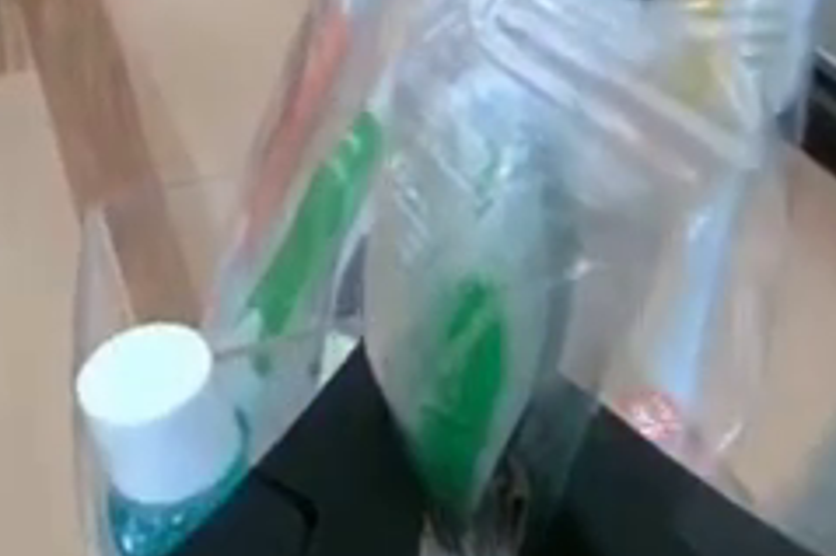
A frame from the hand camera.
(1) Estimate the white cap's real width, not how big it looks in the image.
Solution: 2.0 cm
